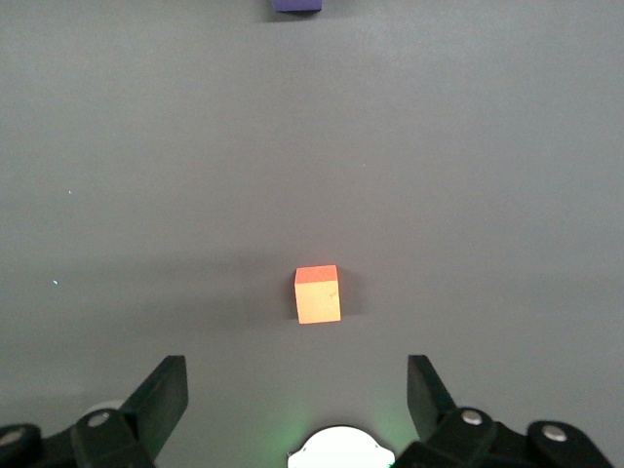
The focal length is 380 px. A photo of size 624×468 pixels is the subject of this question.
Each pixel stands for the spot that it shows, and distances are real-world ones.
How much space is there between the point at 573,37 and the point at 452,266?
338 millimetres

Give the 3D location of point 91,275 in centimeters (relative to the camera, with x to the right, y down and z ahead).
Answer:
(-34.4, 6.1, 57.6)

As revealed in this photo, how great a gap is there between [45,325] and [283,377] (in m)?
0.39

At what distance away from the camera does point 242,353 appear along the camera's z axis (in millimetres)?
614

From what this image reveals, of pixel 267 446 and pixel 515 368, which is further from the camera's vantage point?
pixel 267 446

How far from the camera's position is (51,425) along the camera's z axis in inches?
25.81

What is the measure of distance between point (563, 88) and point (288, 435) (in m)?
0.69

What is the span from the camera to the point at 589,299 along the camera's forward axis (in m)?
0.58

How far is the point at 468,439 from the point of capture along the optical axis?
0.314 feet

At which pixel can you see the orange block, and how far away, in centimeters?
(317, 294), 52.7 centimeters

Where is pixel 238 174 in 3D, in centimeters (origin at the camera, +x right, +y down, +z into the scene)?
(-10.7, -8.7, 53.2)

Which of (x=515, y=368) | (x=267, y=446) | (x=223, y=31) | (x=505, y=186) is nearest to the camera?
(x=223, y=31)

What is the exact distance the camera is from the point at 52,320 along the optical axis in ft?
1.96

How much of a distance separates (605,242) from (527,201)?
5.58 inches

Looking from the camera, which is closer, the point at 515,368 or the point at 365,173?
the point at 365,173

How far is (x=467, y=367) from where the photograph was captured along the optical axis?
2.031 feet

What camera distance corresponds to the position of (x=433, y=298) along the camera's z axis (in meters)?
0.58

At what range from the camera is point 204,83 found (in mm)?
497

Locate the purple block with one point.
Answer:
(297, 5)
